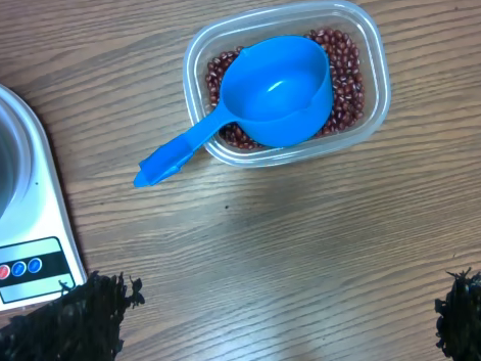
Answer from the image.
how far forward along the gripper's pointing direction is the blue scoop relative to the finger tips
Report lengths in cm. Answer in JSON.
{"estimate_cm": 22.7}
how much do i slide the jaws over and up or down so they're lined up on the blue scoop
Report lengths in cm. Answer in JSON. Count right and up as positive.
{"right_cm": -1.2, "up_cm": 0.9}
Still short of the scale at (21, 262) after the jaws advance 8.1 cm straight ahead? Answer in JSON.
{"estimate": true}
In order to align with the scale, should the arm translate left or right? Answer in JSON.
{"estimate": "left"}
